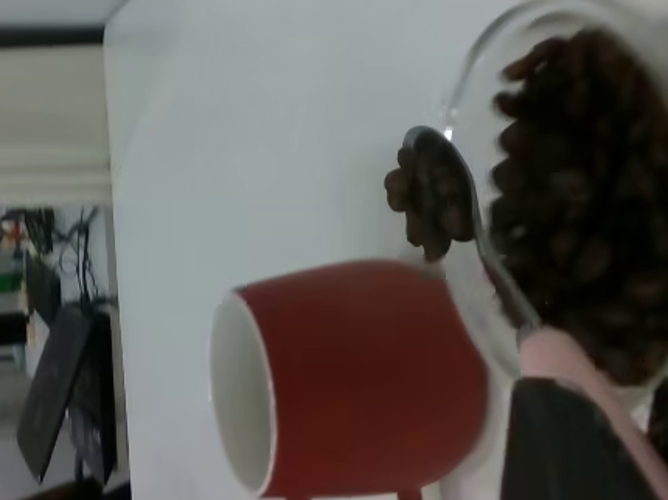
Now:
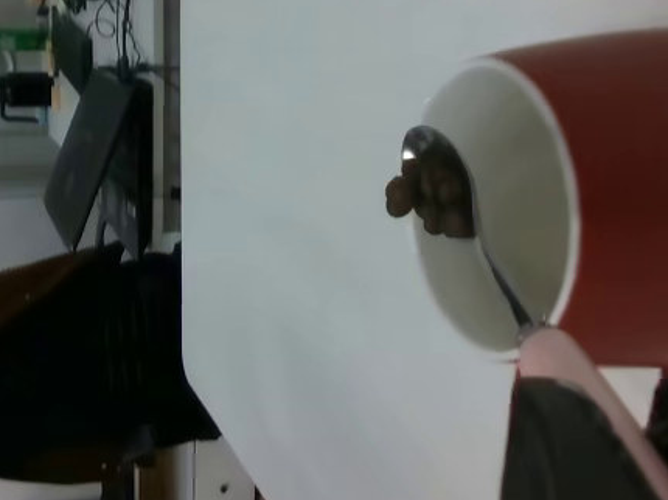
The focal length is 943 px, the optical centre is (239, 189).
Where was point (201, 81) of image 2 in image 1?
[134, 311]
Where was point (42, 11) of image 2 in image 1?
[17, 255]
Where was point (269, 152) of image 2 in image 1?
[184, 368]
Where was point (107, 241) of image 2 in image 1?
[86, 475]
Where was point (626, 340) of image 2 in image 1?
[328, 471]
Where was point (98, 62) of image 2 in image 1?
[65, 298]
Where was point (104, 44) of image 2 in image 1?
[69, 281]
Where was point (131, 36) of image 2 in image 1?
[90, 273]
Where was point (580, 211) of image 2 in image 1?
[272, 385]
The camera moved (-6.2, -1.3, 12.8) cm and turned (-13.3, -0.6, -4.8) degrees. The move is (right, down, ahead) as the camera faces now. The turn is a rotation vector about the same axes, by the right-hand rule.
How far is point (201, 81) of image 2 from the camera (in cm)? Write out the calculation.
Same point in image 1: (134, 311)
Lens distortion: small
With the camera's turn undone = (134, 311) rotated by (13.3, 0.6, 4.8) degrees = (144, 83)
Disparity in x = 144 - 201 = -57 px
Pixels from centre = 144 - 239 = -95 px
Depth = (focal length * move right - pixels from centre * move ahead) / disparity = (943 * (-6.2) - (-95) * 12.8) / (-57) = (-5846.6 - (-1216)) / (-57) = -4630.6 / (-57) = 81.2 cm
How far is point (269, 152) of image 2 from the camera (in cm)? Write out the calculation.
Same point in image 1: (184, 368)
Lens distortion: small
With the camera's turn undone = (184, 368) rotated by (13.3, 0.6, 4.8) degrees = (189, 142)
Disparity in x = 189 - 269 = -80 px
Pixels from centre = 189 - 239 = -50 px
Depth = (focal length * move right - pixels from centre * move ahead) / disparity = (943 * (-6.2) - (-50) * 12.8) / (-80) = (-5846.6 - (-640)) / (-80) = -5206.6 / (-80) = 65.1 cm
